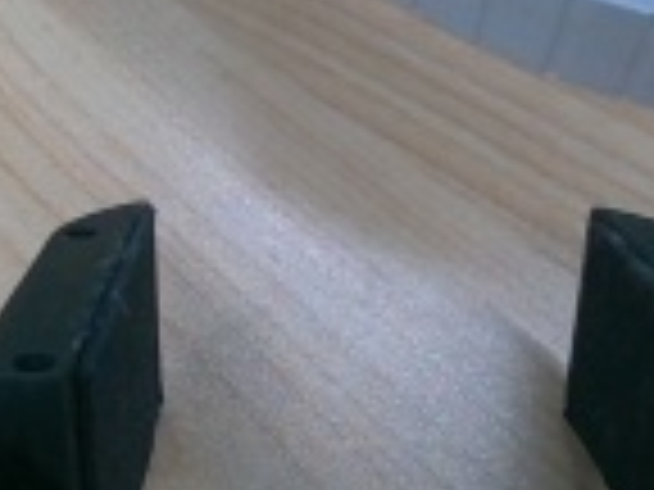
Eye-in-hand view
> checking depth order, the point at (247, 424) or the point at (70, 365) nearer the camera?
The point at (70, 365)
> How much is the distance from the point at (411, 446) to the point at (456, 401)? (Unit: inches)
0.3 in
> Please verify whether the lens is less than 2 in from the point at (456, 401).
No
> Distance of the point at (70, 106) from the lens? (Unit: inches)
5.0 in
